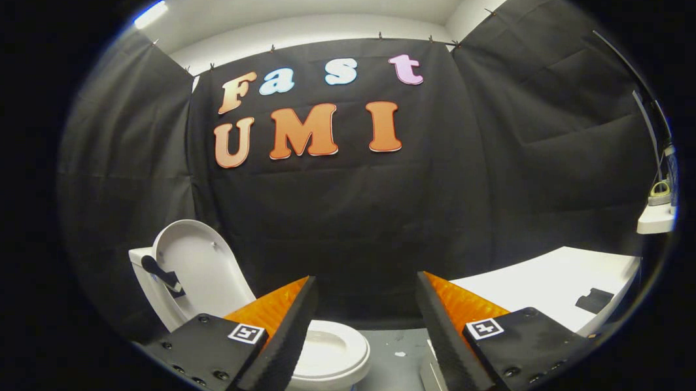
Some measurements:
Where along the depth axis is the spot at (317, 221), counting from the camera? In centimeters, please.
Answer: I'd say 113.1 centimeters.
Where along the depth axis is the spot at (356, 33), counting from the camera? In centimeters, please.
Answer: I'd say 121.0 centimeters.
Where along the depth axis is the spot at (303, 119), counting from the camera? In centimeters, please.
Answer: I'd say 117.2 centimeters.
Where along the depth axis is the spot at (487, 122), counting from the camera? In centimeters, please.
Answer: I'd say 93.7 centimeters.
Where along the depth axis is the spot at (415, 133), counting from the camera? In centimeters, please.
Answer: I'd say 109.6 centimeters.
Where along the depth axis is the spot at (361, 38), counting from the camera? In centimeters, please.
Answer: I'd say 118.2 centimeters.
